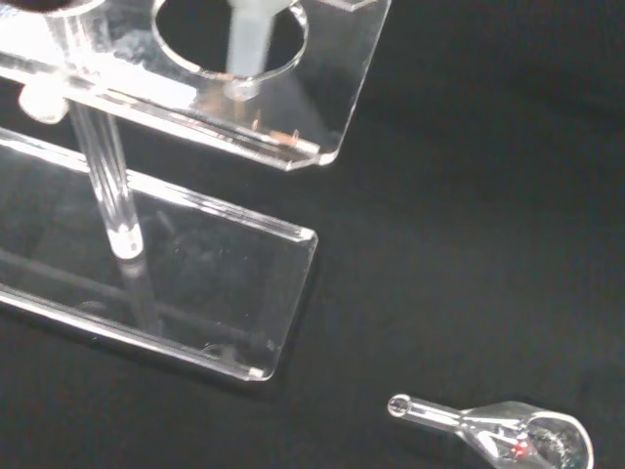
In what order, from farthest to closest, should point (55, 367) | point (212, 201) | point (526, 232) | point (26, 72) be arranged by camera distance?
point (526, 232) → point (212, 201) → point (55, 367) → point (26, 72)

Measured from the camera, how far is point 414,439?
315mm

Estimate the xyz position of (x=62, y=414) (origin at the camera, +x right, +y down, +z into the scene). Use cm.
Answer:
(-12.3, 8.8, 29.4)

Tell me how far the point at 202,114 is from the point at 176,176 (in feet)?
0.693

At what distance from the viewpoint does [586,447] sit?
0.312 m

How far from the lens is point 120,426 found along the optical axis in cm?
29.6

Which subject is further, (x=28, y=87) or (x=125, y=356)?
(x=125, y=356)

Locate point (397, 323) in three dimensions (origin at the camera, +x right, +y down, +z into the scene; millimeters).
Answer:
(48, 51, 345)

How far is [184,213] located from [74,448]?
13.9 cm

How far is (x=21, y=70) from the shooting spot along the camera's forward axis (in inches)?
6.64

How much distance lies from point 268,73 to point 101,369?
0.658 ft

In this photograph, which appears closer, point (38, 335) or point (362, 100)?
point (38, 335)

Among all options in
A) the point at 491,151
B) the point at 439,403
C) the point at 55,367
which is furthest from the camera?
the point at 491,151

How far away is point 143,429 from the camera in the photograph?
0.297 m

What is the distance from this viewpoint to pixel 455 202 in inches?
15.48

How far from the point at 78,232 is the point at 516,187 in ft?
0.919

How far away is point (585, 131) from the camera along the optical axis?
443 mm

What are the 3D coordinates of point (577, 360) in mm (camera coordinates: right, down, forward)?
(153, 73, 352)

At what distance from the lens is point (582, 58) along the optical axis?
18.96 inches

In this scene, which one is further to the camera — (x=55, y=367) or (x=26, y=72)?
(x=55, y=367)

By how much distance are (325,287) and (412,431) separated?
0.092m

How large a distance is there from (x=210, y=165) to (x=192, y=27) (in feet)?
0.663

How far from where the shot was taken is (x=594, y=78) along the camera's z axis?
0.472 metres
